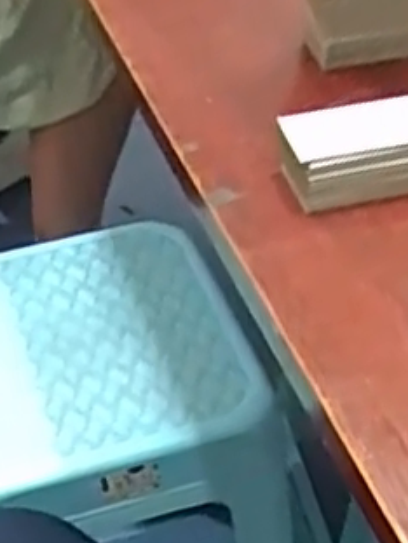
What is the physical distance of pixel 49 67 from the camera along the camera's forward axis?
110.7cm

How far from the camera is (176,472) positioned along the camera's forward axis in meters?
0.68

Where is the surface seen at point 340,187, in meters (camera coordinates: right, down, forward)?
(0.054, -0.033, 0.406)

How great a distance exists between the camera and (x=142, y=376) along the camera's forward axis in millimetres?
717

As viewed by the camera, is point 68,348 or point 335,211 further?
point 68,348

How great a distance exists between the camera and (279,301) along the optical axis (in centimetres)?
37.4

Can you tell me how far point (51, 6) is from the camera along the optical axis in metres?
1.05

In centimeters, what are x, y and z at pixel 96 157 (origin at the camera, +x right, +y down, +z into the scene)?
(-17.1, -17.8, 162.0)

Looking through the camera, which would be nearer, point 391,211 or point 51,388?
point 391,211

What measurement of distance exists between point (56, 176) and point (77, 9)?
2.020ft

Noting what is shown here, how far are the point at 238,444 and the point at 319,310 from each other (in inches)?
13.11

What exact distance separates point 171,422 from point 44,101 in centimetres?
57.1

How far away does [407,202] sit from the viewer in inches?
16.19

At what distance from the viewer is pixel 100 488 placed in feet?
2.19

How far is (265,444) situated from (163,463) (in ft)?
0.25

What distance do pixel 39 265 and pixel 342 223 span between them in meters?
0.45

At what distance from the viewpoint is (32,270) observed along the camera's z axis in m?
0.81

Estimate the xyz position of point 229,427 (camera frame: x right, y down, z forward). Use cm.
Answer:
(1.7, 10.6, 67.6)

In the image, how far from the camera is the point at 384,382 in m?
0.34

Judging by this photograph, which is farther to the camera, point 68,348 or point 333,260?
point 68,348

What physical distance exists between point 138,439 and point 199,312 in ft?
0.43
